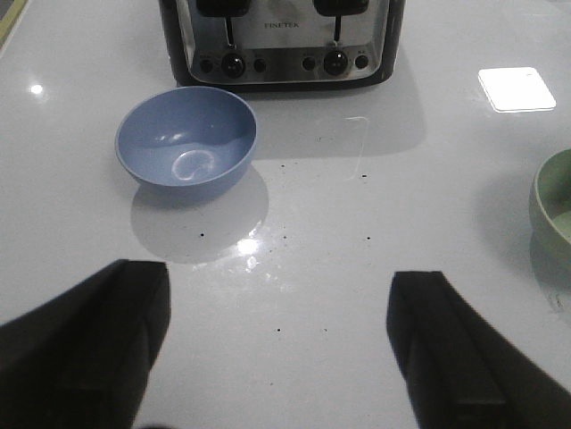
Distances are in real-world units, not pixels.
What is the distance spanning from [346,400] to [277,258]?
13.0cm

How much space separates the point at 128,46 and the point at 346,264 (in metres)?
0.439

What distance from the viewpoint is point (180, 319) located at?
365 millimetres

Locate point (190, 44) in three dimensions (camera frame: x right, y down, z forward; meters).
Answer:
(-0.105, -0.164, 0.480)

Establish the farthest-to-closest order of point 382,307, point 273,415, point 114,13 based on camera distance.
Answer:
1. point 114,13
2. point 382,307
3. point 273,415

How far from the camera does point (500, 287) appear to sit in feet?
1.242

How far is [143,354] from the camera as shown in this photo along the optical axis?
90 millimetres

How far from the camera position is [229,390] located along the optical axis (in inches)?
13.03

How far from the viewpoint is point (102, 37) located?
62.2 cm

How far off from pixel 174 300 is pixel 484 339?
0.327 metres

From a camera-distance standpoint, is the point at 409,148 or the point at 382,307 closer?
the point at 382,307

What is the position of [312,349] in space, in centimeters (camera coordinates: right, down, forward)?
(2.1, 12.2, 34.9)

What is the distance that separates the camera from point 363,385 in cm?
33.2

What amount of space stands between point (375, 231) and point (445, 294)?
0.323 m

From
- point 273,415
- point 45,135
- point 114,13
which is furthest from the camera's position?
point 114,13

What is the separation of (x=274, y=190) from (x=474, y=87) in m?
0.290

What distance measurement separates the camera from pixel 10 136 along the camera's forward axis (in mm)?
504

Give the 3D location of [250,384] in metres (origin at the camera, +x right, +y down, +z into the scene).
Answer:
(-0.027, 0.144, 0.333)

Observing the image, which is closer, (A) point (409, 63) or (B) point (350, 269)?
(B) point (350, 269)

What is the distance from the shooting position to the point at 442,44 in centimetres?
59.8

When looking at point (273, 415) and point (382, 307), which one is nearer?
point (273, 415)

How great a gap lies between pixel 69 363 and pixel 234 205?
1.188 ft

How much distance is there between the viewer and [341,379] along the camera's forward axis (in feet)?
1.097
